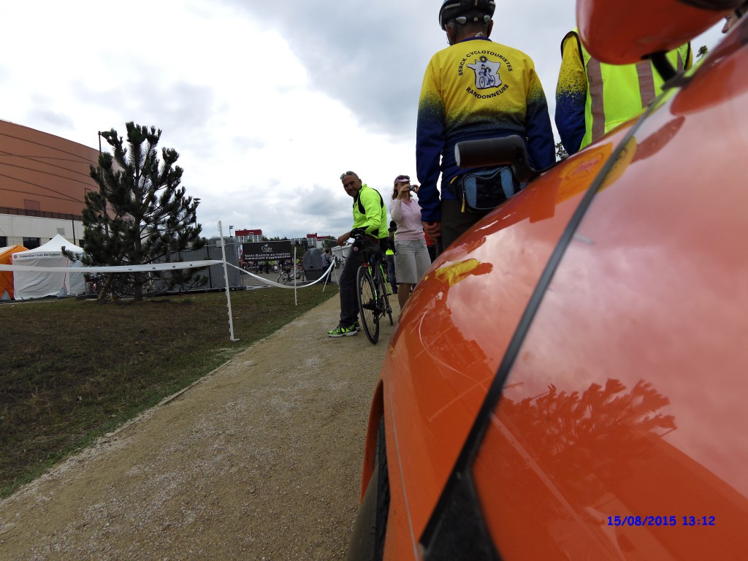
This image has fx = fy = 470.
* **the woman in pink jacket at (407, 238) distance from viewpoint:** 485.5 cm
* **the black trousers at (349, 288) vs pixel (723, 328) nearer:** pixel (723, 328)
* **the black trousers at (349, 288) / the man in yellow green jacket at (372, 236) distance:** 60.6 cm
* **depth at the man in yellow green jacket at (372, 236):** 486.2 cm
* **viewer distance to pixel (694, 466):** 110.2 cm
